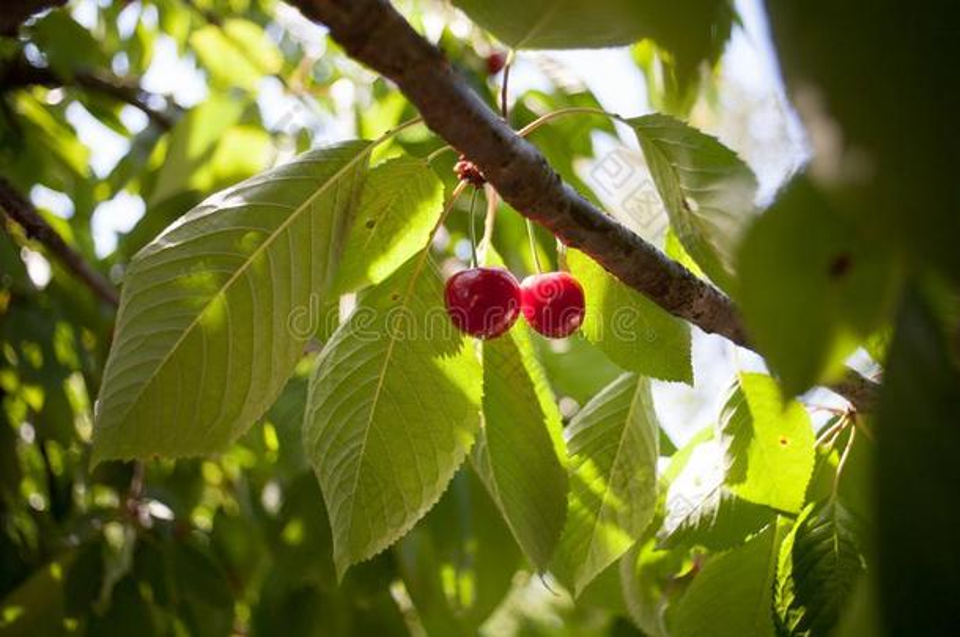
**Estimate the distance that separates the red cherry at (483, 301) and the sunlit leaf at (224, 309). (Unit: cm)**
It's about 7.4 cm.

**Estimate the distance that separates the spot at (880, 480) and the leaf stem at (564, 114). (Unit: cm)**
It's about 18.5 cm.

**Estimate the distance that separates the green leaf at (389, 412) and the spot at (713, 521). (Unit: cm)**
It's about 11.1 cm.

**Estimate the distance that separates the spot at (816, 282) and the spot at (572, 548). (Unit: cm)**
It's about 21.5 cm.

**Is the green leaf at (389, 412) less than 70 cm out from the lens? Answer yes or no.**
yes

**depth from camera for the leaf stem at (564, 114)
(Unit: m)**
0.399 m or so.

